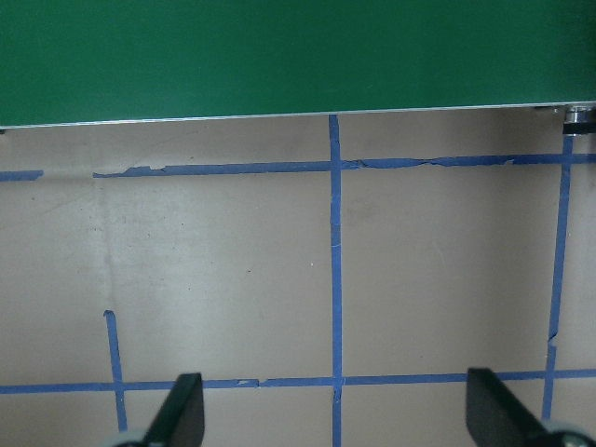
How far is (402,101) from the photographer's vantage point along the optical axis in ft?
1.18

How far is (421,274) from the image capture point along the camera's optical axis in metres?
0.46

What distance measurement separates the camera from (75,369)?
1.567ft

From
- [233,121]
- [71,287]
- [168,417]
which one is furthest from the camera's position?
[71,287]

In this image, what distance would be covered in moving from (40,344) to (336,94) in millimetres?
415

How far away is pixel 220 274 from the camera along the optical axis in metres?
0.46

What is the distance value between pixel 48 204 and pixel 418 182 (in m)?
0.38

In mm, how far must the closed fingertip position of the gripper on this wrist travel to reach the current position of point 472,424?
49

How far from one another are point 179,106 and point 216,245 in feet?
0.51

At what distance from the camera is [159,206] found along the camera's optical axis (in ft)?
1.47

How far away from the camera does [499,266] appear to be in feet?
1.50

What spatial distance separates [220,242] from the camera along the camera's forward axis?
1.491 ft

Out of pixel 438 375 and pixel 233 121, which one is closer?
pixel 233 121

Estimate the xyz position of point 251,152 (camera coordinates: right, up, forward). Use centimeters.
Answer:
(-5.3, 7.0, 43.9)

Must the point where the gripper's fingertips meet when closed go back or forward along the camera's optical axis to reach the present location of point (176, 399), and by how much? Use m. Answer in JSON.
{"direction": "back", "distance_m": 0.035}

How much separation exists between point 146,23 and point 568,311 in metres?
0.51

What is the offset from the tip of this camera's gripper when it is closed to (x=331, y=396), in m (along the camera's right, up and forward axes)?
(0.021, -0.137, 0.324)

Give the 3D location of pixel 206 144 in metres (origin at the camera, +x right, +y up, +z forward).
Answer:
(-0.099, 0.077, 0.437)

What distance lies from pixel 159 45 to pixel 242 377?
34.8 cm

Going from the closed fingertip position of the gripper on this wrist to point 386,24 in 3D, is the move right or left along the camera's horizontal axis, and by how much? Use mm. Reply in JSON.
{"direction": "right", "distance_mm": 57}

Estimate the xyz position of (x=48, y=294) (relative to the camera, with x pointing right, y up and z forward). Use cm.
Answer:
(-27.5, -8.0, 46.3)

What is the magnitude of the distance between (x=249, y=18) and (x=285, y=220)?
0.637 ft

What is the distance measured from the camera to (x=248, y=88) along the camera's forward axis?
1.180ft

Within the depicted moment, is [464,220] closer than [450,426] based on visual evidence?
Yes

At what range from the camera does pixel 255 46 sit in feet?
1.17

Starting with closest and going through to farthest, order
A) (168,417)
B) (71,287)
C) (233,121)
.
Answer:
(168,417)
(233,121)
(71,287)

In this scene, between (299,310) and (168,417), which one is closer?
(168,417)
